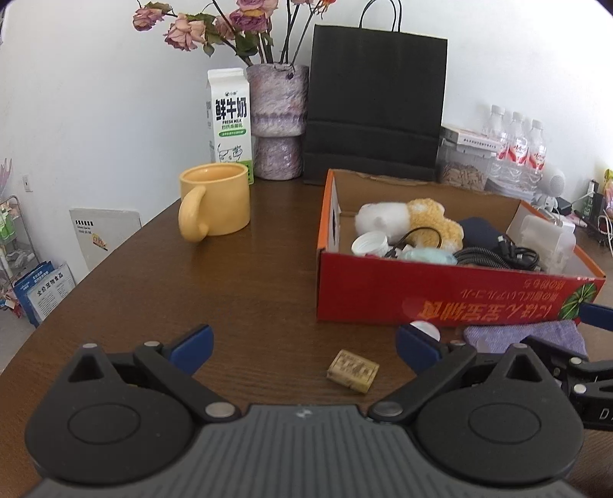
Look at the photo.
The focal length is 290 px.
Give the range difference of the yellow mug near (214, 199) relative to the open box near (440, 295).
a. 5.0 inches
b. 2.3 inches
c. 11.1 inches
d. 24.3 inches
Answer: a.
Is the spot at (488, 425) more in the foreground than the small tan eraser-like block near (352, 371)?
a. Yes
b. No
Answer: a.
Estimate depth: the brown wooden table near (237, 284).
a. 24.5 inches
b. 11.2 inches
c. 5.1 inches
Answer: b.
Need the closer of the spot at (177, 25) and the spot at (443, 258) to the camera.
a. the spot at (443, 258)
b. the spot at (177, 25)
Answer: a.
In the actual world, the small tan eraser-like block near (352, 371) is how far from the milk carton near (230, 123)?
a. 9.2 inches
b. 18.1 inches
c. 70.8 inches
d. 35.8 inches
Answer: b.
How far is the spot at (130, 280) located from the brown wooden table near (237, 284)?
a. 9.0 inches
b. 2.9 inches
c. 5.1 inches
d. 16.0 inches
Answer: c.
